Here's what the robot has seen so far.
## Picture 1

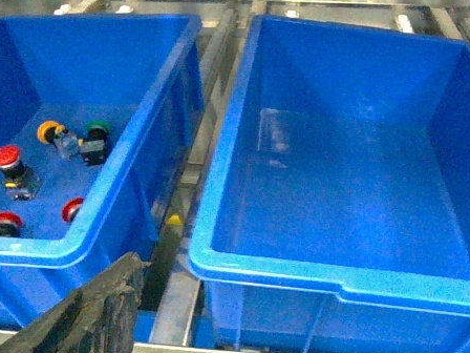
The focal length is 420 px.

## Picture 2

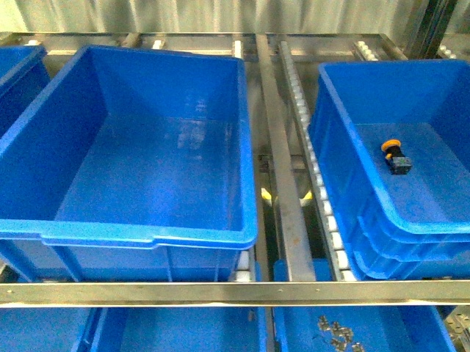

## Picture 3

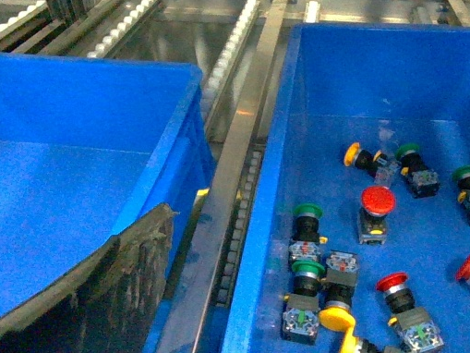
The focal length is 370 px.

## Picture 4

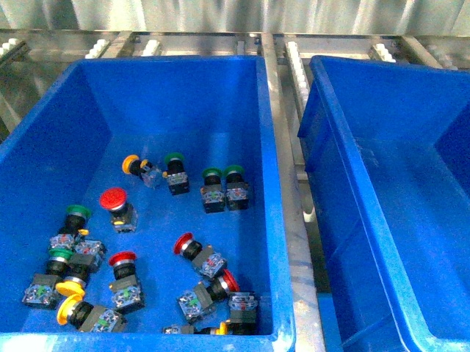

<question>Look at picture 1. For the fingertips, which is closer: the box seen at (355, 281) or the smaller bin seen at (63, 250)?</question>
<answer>The box is closer.</answer>
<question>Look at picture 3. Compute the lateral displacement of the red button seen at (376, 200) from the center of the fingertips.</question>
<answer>Maybe 10.3cm to the right.</answer>
